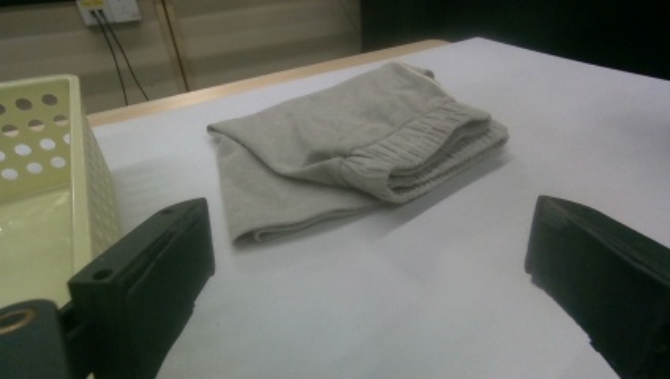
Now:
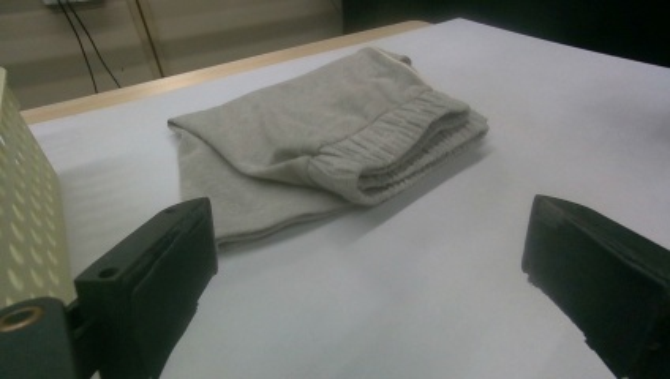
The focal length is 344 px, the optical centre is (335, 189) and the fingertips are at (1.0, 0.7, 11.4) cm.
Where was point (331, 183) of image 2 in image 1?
[362, 182]
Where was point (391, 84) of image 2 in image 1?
[415, 95]
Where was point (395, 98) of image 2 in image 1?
[420, 108]
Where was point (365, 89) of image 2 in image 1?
[391, 99]
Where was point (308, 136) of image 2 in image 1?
[339, 141]
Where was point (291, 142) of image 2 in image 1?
[323, 145]
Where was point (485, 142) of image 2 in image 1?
[506, 150]
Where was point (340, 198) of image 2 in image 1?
[370, 196]
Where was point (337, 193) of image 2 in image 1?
[367, 192]
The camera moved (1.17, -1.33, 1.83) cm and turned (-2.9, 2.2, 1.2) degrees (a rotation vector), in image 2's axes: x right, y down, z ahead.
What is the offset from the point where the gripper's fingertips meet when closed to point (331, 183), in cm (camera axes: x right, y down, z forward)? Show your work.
Same point in image 1: (362, 182)
Lens distortion: small
Corrected for the turn = (362, 182) rotated by (2.9, -2.2, -1.2) degrees = (348, 164)
Disparity in y = 164 - 183 = -19 px
Pixels from centre = 164 - 189 = -25 px
Depth = (focal length * move down - pixels from centre * move ahead) / disparity = (344 * (-1.33) - (-25) * 1.83) / (-19) = (-457.52 - (-45.75)) / (-19) = -411.77 / (-19) = 21.7 cm
Right of the camera = (x - centre x) * depth / focal length = (331 - 335) * 21.7 / 344 = -0.3 cm
Down from the camera = (y - centre y) * depth / focal length = (183 - 189) * 21.7 / 344 = -0.4 cm
From the fingertips = (right, down, depth) - fingertips = (-0.3, -0.4, 21.7) - (1.0, 0.7, 11.4) = (-1.3, -1.1, 10.3) cm
Is that point where the fingertips would close? no
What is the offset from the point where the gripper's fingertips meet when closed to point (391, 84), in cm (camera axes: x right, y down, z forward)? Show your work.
Same point in image 1: (415, 95)
Lens distortion: small
Corrected for the turn = (415, 95) rotated by (2.9, -2.2, -1.2) degrees = (400, 75)
Disparity in x = 400 - 391 = 9 px, too small to triangulate
Estimated depth ~ 30.4 cm
Right of the camera = (x - centre x) * depth / focal length = (391 - 335) * 30.4 / 344 = 4.9 cm
Down from the camera = (y - centre y) * depth / focal length = (84 - 189) * 30.4 / 344 = -9.3 cm
From the fingertips = (right, down, depth) - fingertips = (4.9, -9.3, 30.4) - (1.0, 0.7, 11.4) = (3.9, -10.0, 19.0) cm
Is that point where the fingertips would close? no
